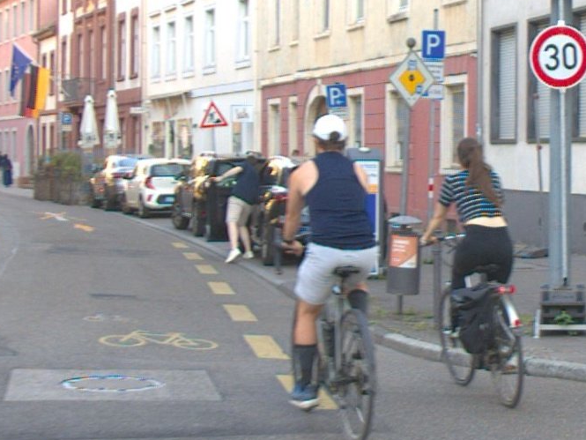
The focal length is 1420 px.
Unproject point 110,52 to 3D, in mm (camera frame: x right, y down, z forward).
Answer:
(-7999, -7057, 63734)

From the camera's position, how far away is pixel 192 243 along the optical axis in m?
27.6

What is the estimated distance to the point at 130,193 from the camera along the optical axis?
131 feet

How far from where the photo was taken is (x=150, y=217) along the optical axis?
37440 millimetres

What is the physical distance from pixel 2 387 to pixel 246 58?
122 ft

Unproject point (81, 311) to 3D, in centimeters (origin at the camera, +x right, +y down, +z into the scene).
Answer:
(-210, 87, 1456)

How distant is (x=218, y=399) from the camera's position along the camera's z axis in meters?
9.05

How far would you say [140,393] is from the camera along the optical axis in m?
9.19

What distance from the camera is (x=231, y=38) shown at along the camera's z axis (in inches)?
1868

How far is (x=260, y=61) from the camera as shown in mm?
44021

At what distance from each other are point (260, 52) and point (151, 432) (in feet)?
119

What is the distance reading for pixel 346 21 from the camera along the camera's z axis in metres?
35.4

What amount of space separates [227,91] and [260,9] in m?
4.40

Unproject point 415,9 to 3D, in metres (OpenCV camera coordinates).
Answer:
(2.64, -4.34, 30.54)

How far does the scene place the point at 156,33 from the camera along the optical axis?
57.1 meters
